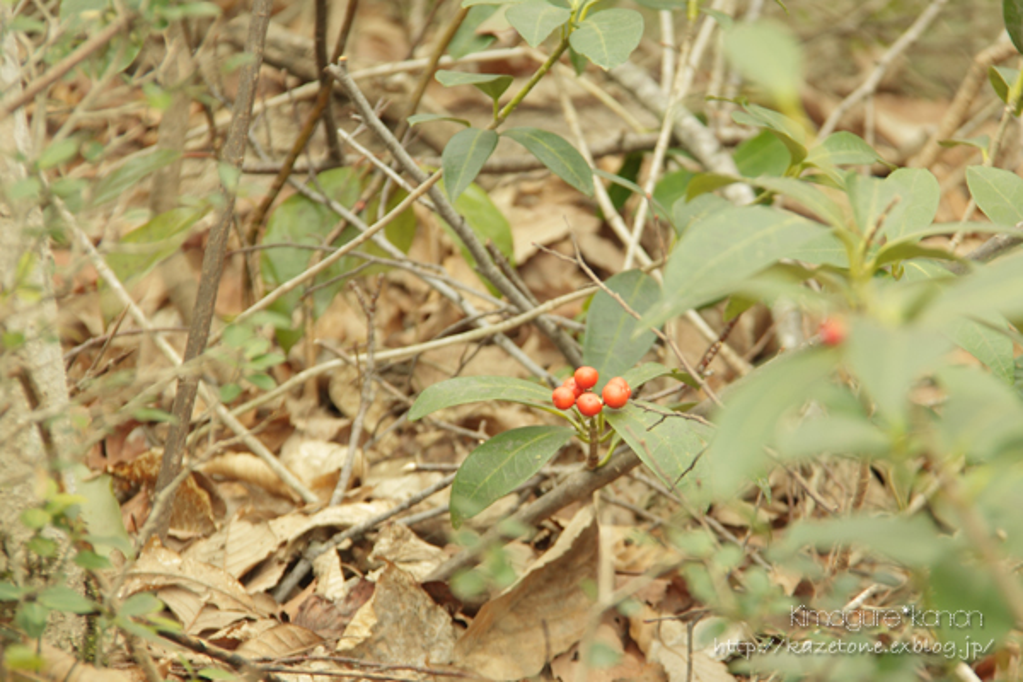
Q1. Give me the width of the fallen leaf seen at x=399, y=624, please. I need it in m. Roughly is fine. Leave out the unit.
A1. 0.04

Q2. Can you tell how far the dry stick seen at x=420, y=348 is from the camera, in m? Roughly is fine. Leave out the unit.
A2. 0.55

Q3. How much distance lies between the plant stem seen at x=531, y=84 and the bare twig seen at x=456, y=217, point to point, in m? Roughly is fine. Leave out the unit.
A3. 0.07

